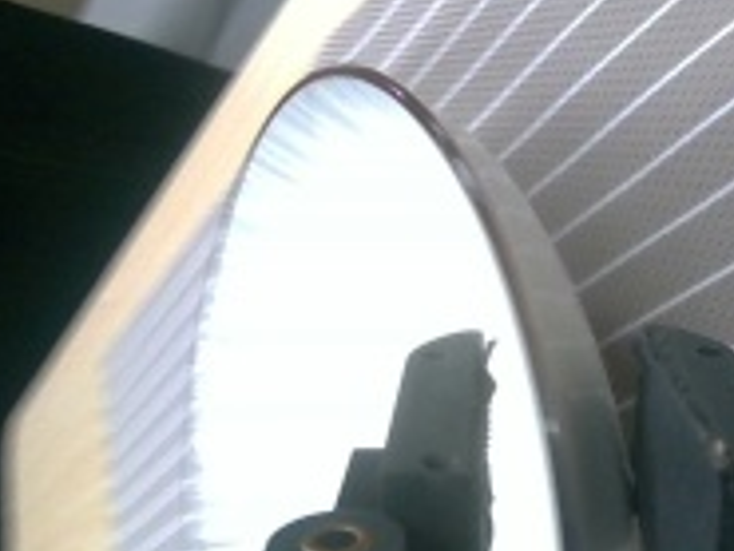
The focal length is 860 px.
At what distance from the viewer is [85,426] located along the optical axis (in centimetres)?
43.2

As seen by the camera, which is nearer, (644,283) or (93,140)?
(644,283)

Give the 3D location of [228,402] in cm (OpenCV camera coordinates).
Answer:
(-3.8, 3.6, 24.4)

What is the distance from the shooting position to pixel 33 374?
1347 millimetres

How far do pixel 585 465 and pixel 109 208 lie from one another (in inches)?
53.51

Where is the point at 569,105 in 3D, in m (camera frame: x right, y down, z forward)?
(0.042, -0.035, 0.175)

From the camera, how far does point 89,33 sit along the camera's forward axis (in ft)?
4.116

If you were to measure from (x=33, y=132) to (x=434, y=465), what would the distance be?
1326 mm

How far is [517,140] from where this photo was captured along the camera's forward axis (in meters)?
0.188

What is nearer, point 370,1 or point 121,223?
point 370,1

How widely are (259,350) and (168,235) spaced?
5.86 inches

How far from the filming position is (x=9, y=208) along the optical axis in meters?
1.338

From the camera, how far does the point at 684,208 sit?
14.7 centimetres

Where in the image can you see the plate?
(339, 438)

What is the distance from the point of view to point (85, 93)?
4.230 ft

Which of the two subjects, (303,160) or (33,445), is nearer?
(303,160)

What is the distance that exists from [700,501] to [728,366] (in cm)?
2.1

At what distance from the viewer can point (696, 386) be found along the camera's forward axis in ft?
0.277
